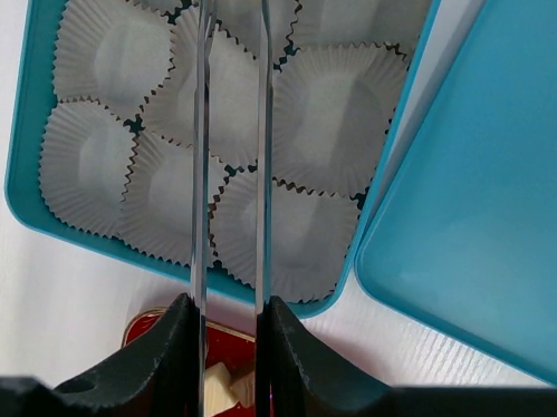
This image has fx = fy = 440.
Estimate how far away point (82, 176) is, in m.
0.274
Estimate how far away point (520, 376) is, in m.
0.240
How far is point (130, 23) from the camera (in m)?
0.243
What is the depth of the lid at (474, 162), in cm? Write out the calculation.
Physical span ≈ 16.8 cm
Edges: (474, 23), (474, 346)
Span in the image = 346 − 23 = 323 px
Depth = focal length × physical span ÷ span in the image = 440 × 16.8 ÷ 323 = 22.9 cm
